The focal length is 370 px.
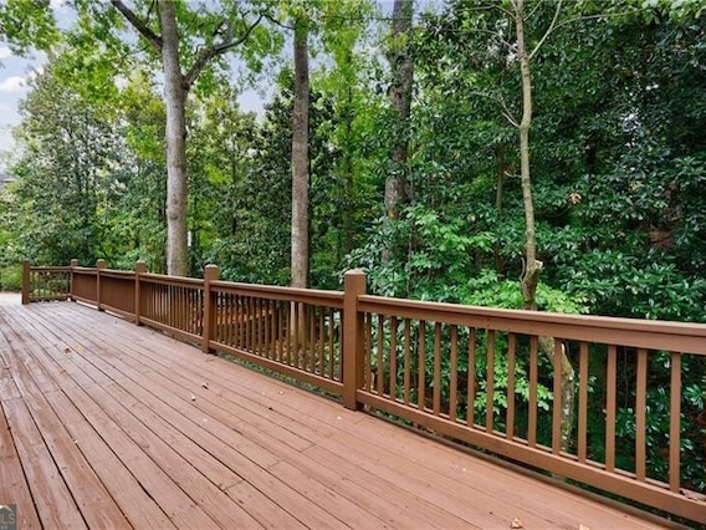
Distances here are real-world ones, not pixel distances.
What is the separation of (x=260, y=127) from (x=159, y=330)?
6.01m

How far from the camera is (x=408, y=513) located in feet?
5.36

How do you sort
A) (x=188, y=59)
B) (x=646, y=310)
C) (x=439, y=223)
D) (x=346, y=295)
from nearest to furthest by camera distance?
(x=346, y=295) → (x=646, y=310) → (x=439, y=223) → (x=188, y=59)

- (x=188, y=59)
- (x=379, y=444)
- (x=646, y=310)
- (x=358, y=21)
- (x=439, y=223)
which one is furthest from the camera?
(x=188, y=59)

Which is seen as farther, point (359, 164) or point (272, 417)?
point (359, 164)

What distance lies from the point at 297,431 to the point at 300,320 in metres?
0.98

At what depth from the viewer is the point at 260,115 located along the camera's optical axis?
1003 centimetres

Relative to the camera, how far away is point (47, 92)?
1266cm

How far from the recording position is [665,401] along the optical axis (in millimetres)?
3788

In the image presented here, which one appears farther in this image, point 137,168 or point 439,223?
point 137,168

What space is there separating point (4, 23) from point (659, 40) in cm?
1053

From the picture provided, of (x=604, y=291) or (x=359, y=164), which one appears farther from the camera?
(x=359, y=164)

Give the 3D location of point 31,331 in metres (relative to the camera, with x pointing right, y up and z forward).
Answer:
(-4.49, -0.93, 5.02)

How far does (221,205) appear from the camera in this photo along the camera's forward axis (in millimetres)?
9658

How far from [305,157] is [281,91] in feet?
8.57

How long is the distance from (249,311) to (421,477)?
2382 millimetres

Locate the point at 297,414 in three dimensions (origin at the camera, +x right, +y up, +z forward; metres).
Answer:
(-0.40, -1.06, 2.64)

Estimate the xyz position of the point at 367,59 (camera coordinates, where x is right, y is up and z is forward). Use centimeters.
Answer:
(30, 458, 834)

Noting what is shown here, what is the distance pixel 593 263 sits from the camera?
156 inches

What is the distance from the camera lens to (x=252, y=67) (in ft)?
28.3

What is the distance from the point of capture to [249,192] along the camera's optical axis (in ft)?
29.5

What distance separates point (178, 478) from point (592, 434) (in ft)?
16.1

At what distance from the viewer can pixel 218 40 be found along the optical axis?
25.9 feet
